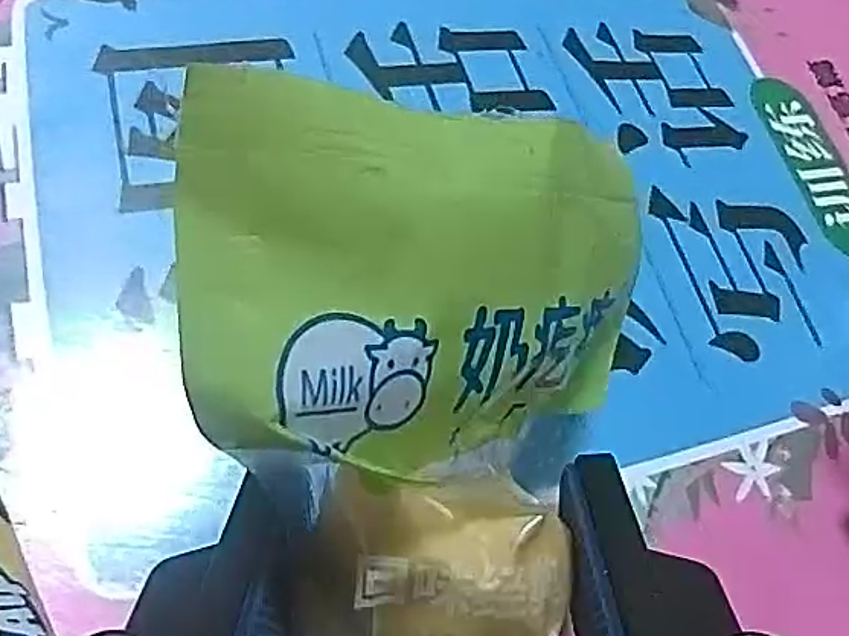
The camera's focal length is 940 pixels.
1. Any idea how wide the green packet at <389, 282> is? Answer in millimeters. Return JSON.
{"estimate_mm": 35}
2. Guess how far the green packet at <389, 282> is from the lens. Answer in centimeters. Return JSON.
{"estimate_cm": 8.7}
